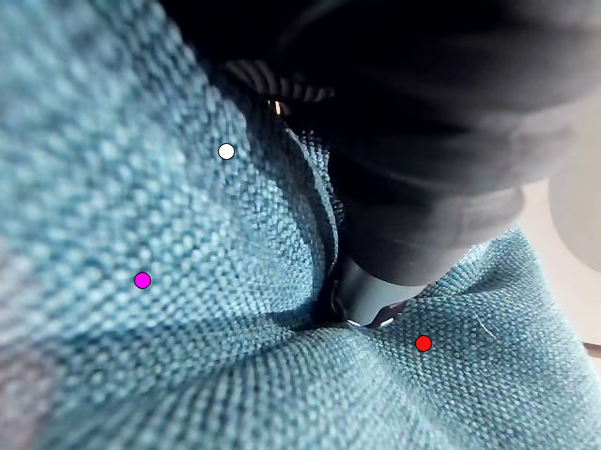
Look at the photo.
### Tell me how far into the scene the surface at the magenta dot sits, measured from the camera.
45mm.

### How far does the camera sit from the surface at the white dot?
The depth is 62mm.

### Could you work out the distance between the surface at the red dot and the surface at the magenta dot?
My estimate is 82mm.

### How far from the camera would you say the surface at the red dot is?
About 90mm.

